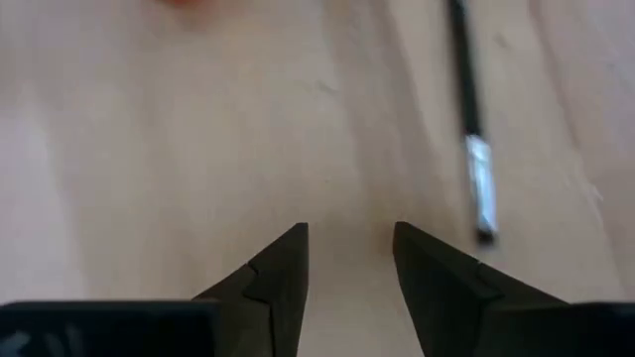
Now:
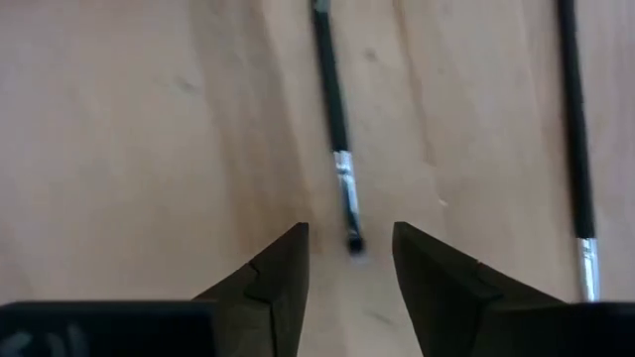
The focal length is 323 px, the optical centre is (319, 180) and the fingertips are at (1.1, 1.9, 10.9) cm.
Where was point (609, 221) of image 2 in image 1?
out of view
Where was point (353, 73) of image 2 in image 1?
[488, 67]
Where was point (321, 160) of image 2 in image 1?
[455, 152]
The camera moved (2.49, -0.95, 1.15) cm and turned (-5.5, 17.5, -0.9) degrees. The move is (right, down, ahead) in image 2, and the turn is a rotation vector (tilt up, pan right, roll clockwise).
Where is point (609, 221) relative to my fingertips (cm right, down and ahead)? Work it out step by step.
In image 1: out of view, so can't triangulate
Depth ≈ 13.3 cm
Right of the camera ≈ 12.1 cm
Down from the camera ≈ 1.7 cm
Offset = (right, down, depth) - fingertips = (12.1, 1.7, 13.3) - (1.1, 1.9, 10.9) = (11.0, -0.2, 2.4) cm
Between the fingers? no
